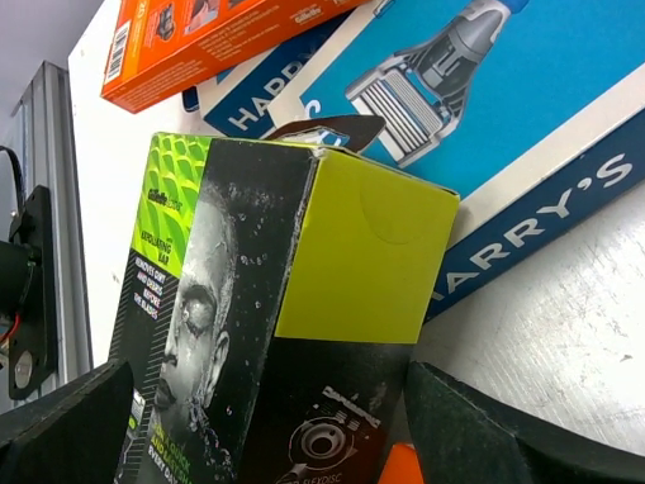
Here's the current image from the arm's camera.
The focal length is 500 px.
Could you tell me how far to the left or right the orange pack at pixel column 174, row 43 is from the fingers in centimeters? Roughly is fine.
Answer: 4 cm to the left
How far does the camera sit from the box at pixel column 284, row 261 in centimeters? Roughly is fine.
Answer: about 11 cm
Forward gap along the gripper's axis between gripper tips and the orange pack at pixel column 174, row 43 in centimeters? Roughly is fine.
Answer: about 17 cm
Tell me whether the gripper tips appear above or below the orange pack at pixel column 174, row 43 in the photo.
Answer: below
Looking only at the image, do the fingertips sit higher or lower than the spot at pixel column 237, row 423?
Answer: higher
